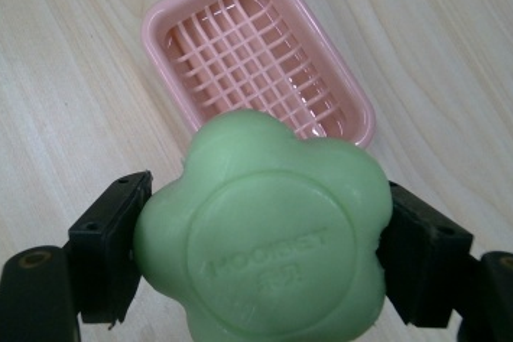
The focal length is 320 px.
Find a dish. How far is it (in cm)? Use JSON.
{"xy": [262, 61], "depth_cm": 18.0}
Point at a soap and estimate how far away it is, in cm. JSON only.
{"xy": [265, 235], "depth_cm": 6.5}
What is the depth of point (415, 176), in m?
0.191
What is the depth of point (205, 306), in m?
0.068
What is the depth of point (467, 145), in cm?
19.2
